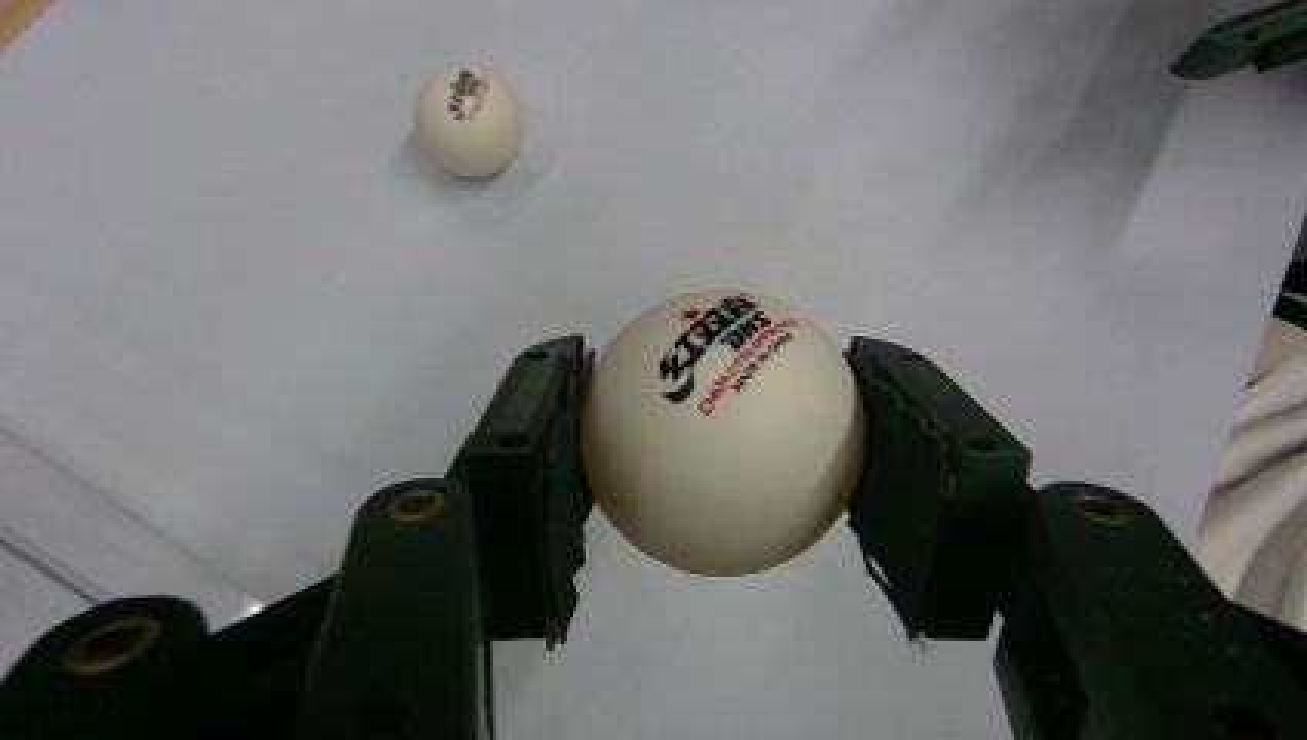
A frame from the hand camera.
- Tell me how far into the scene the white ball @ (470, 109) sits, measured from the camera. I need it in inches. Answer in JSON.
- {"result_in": 9.2}
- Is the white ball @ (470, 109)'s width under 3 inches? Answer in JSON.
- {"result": true}
